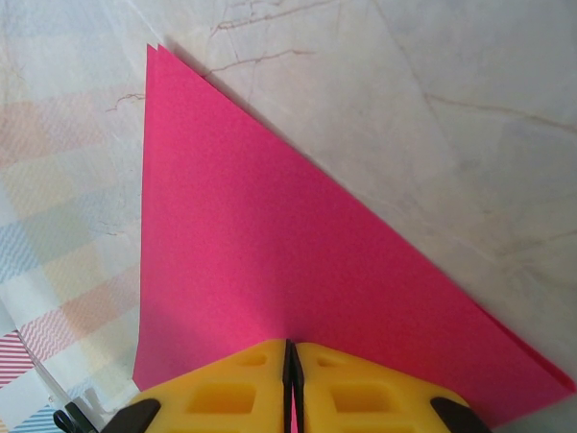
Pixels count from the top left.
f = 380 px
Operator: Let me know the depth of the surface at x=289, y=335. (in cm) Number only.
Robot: 9.1
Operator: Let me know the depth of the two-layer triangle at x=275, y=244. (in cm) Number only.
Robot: 8.0
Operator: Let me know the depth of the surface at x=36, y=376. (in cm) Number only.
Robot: 66.9
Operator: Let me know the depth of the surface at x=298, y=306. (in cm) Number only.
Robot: 8.4
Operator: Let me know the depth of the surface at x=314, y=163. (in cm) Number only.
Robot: 6.5
